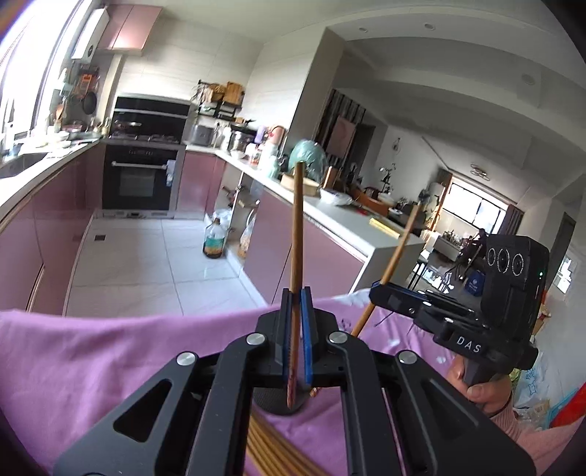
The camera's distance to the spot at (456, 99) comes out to 1.54 m.
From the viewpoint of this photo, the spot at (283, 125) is 1.71 m away.
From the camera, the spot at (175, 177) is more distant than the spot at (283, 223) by 0.73 m.
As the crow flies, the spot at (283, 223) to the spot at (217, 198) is 1.12 m.
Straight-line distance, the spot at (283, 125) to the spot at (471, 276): 3.98 m.
